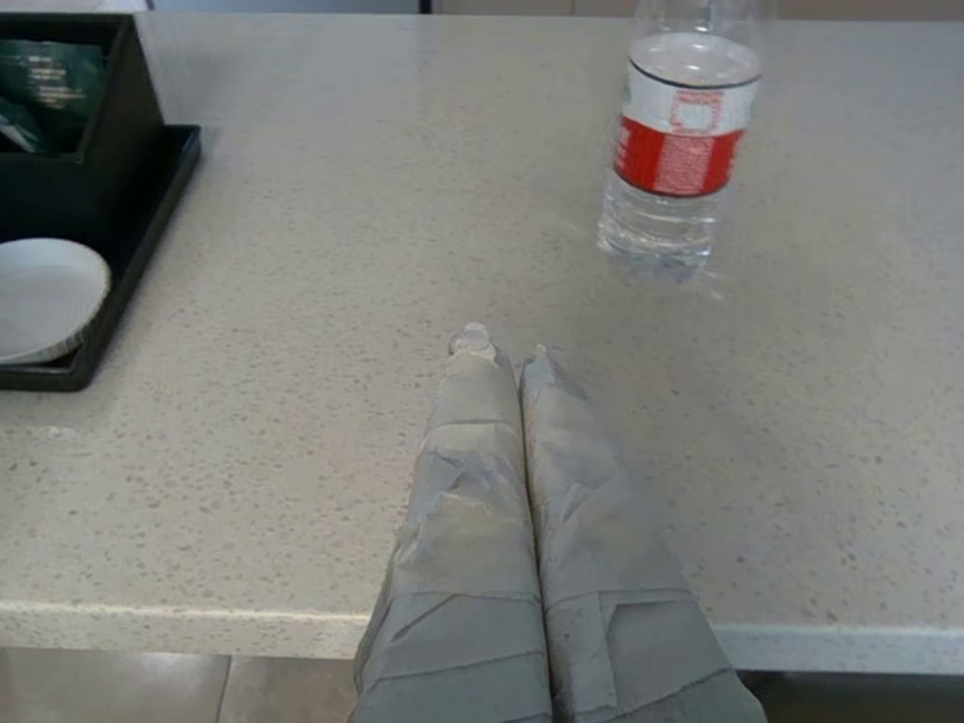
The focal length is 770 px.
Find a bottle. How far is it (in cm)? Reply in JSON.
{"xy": [697, 63], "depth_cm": 36.2}
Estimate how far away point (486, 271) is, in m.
0.449
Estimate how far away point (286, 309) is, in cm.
42.8
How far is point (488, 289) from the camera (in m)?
0.439
